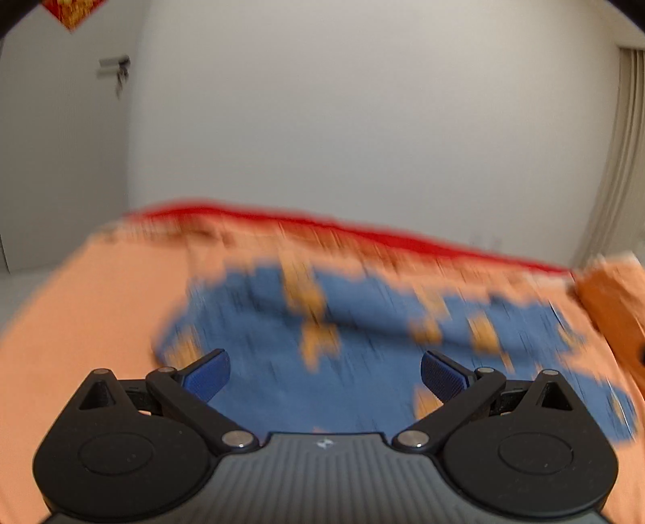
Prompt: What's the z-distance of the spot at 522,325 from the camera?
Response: 350mm

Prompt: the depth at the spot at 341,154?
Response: 1337mm

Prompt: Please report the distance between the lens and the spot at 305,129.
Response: 1255mm

